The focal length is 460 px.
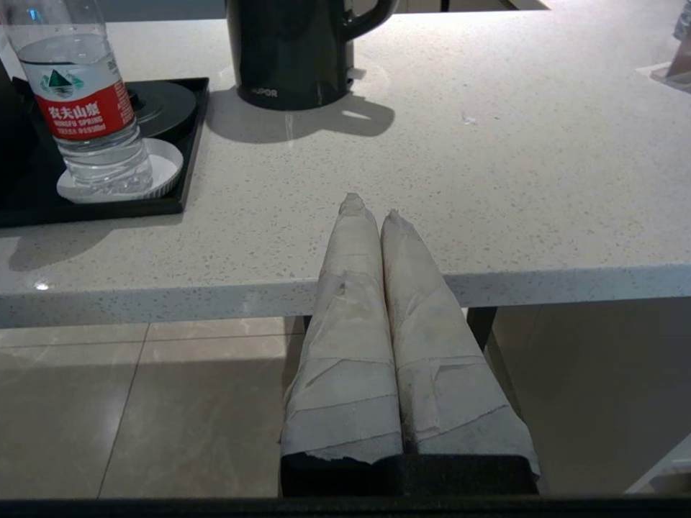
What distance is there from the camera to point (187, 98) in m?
0.497

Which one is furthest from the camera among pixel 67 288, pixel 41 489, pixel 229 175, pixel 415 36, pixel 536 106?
pixel 41 489

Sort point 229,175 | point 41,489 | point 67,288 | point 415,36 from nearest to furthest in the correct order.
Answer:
point 67,288
point 229,175
point 415,36
point 41,489

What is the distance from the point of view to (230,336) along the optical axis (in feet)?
4.497

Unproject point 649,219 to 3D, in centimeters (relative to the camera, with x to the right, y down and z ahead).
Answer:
(25.6, -3.3, 38.8)

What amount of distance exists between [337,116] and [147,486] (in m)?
1.003

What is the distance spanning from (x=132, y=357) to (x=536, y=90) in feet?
4.039

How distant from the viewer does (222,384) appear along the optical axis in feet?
4.152

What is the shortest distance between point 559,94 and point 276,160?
0.347 m

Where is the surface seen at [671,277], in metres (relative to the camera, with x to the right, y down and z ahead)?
(0.254, 0.014, 0.359)

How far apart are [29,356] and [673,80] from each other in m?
1.596

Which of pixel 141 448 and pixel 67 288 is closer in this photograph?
pixel 67 288

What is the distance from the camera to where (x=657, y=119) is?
19.86 inches

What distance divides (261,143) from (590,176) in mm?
317

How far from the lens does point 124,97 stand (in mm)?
360

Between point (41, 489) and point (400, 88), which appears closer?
point (400, 88)

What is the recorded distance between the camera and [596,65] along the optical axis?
60.7cm

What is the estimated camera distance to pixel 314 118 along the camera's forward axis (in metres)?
0.509

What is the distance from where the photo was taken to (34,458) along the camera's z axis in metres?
1.123

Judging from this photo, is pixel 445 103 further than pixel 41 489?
No

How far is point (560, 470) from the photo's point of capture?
89.2 cm

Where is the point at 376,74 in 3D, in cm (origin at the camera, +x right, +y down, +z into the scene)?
(4.1, -23.3, 58.7)

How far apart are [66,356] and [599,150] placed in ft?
4.652
